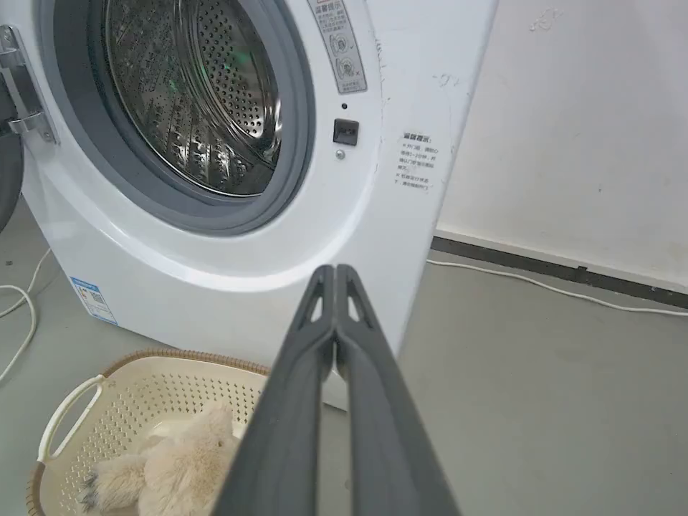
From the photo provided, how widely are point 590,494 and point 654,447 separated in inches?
6.60

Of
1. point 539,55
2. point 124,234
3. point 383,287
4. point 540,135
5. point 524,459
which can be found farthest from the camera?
point 540,135

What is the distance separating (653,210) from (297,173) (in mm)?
811

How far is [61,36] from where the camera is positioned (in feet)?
1.169

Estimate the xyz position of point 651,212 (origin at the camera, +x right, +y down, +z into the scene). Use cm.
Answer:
(65.5, -9.7, 75.7)

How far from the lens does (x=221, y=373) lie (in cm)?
50.5

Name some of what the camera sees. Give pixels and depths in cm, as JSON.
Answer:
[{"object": "plush laundry", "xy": [178, 466], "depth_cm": 34.4}]

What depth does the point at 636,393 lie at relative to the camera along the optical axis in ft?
2.222

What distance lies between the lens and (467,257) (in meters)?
0.957

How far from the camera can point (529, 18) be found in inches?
24.72

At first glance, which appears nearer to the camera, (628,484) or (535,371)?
(628,484)

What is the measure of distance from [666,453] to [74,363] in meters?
1.067

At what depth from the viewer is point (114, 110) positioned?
461 mm

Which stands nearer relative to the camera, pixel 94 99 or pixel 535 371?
pixel 94 99

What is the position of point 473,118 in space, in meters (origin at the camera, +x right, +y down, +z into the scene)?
(0.274, -0.298, 0.753)

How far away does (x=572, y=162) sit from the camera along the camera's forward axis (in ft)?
2.453

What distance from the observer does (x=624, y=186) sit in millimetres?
746

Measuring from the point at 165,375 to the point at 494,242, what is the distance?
0.795 metres
